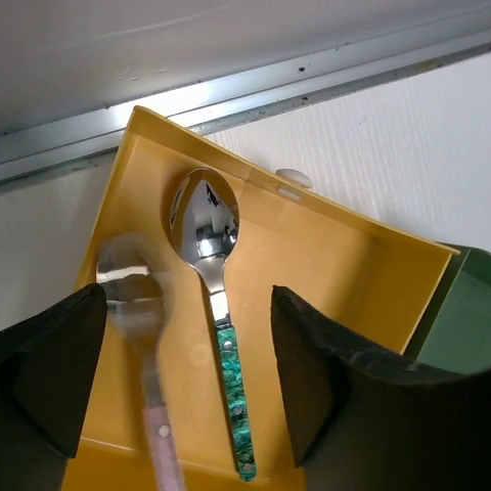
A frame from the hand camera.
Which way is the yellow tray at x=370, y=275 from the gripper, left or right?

right

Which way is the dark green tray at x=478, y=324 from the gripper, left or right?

right

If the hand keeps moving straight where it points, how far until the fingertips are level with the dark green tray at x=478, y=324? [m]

0.066 meters

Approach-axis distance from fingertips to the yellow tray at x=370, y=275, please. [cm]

7.4 centimeters

